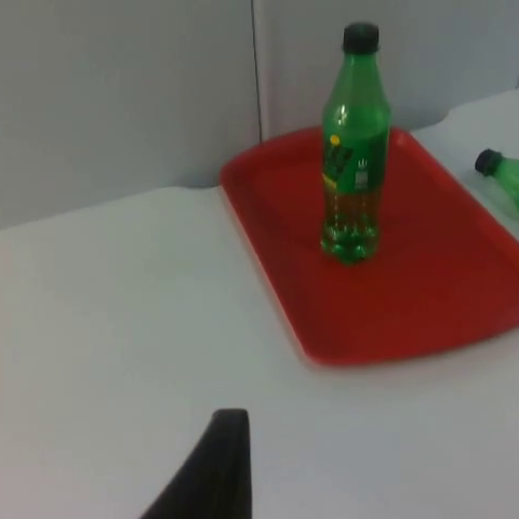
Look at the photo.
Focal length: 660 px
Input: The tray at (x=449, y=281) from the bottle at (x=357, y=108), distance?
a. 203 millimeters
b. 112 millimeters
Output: a.
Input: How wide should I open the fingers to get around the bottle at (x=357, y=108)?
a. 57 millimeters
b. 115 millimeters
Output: a.
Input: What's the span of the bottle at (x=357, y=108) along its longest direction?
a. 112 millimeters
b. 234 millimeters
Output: b.
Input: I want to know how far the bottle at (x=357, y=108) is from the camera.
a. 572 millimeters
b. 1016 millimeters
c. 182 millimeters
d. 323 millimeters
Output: a.
